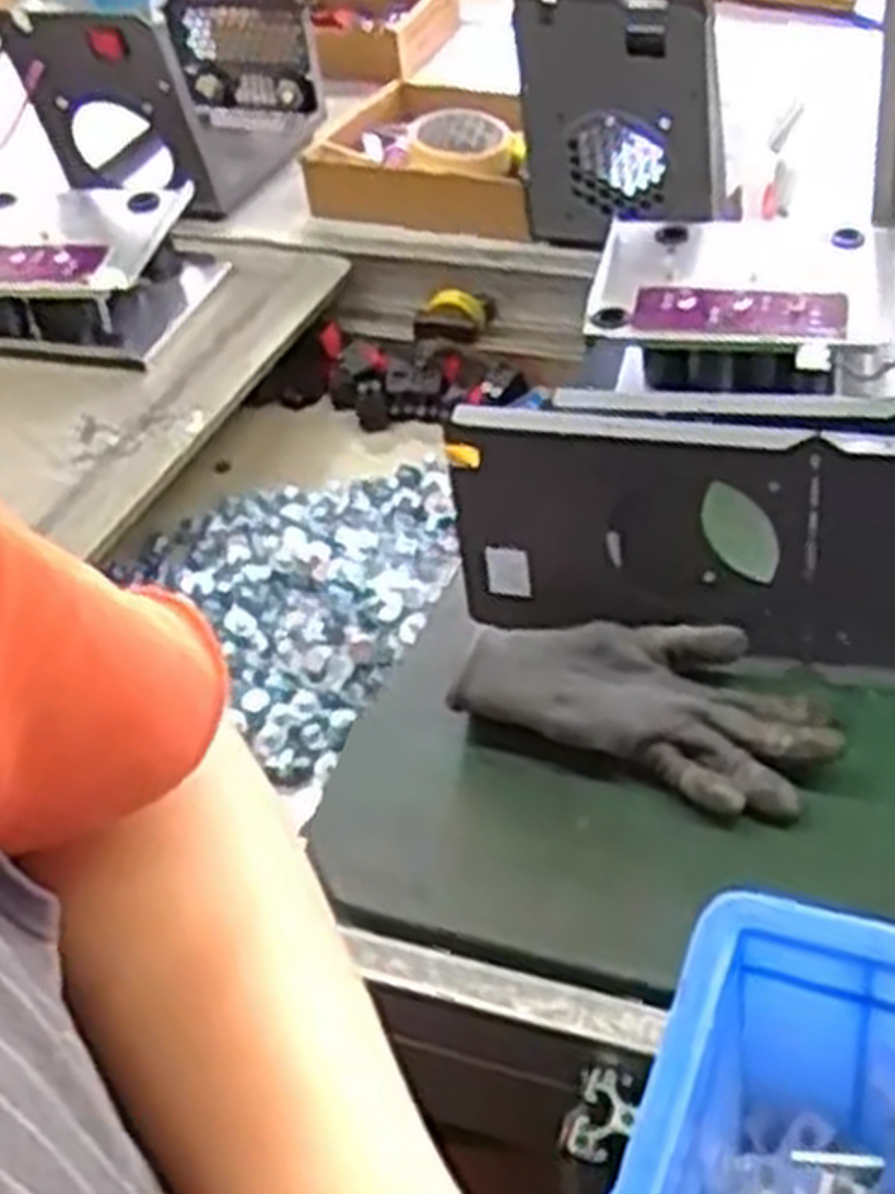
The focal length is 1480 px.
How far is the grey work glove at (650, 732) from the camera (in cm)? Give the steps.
Endpoints: (478, 628), (817, 769)
Actual size ≈ 18.5 cm
Size in the image = sqrt((817 - 478)^2 + (769 - 628)^2) = 367 px
Depth = focal length * actual size / size in the image = 1480 * 18.5 / 367 = 74.6 cm
